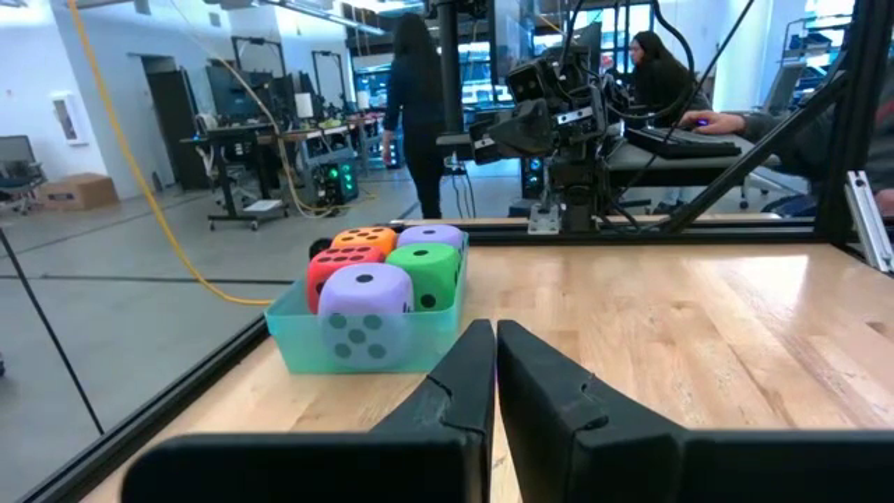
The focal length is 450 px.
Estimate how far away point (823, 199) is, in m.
0.638
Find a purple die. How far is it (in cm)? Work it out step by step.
Pixel: (368, 291)
Edges: (365, 264), (365, 369)
Apparent size = 369 − 264 = 105 px
True size ≈ 9.9 cm
Depth = focal length × true size ÷ apparent size = 450 × 9.9 ÷ 105 = 42.4 cm
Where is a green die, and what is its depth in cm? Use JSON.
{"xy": [426, 259], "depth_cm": 46.5}
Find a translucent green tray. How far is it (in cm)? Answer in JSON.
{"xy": [426, 336], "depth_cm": 40.2}
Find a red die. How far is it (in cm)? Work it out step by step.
Pixel: (337, 257)
Edges: (306, 291), (364, 246)
Apparent size = √((364 − 306)² + (291 − 246)²) = 73 px
True size ≈ 7.7 cm
Depth = focal length × true size ÷ apparent size = 450 × 7.7 ÷ 73 = 47.5 cm
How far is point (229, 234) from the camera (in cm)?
405.2
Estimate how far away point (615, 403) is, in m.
0.066
